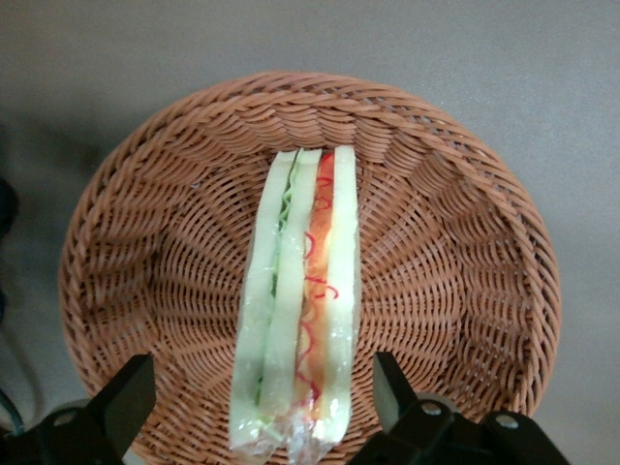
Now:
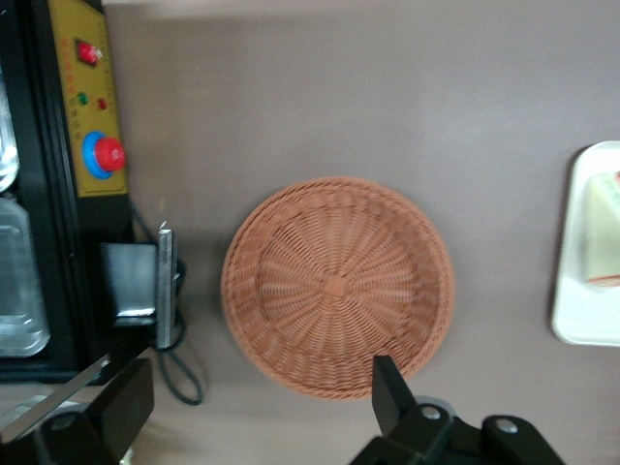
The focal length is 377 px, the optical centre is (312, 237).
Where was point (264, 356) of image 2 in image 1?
hidden
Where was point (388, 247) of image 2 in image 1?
[428, 266]
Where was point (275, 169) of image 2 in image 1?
[237, 38]
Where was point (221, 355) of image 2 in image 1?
[68, 370]
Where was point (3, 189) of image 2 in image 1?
out of view
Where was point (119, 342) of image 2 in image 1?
out of view
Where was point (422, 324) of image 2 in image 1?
hidden
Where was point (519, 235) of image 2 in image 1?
out of view
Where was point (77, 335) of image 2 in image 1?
out of view
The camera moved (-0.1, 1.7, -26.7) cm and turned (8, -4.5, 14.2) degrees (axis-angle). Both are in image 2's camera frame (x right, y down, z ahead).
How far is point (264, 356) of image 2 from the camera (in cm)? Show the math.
In image 1: hidden, so can't triangulate
Estimated depth: about 50.7 cm
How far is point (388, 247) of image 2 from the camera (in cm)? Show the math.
In image 1: (428, 266)
Lens distortion: small
With the camera's turn undone = (428, 266) rotated by (-8, 4.5, -14.2) degrees = (474, 286)
Shift in x = 474 - 388 = 86 px
Pixels from centre = 474 - 312 = 162 px
Depth = (focal length * move right - pixels from centre * move ahead) / shift = (377 * (-0.1) - 162 * (-26.7)) / 86 = (-37.7 - (-4325.4)) / 86 = 4287.7 / 86 = 49.9 cm
